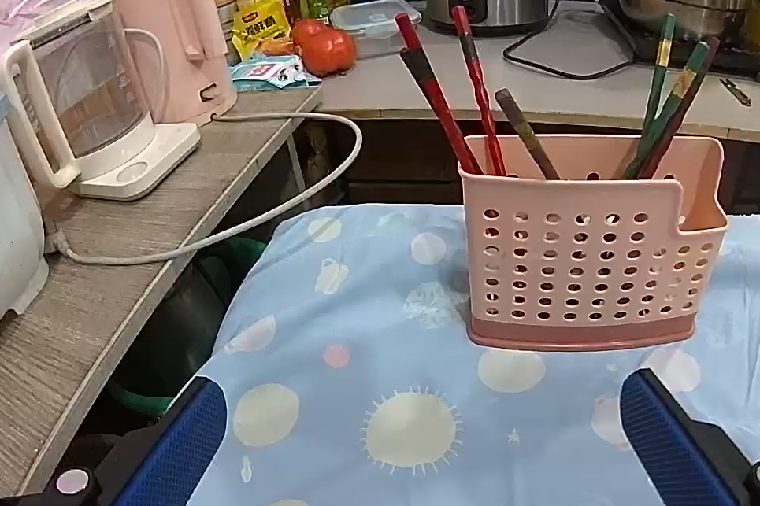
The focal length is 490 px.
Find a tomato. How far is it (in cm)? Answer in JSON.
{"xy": [326, 48], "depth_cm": 73.1}
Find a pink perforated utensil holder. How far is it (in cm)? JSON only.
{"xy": [592, 251], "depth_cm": 29.8}
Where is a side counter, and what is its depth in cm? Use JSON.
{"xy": [104, 290], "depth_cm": 35.7}
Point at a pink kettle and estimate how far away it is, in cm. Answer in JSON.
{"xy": [175, 31], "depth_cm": 50.9}
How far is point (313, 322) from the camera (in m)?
0.38
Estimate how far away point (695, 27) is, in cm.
66.3
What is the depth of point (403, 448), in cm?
29.8
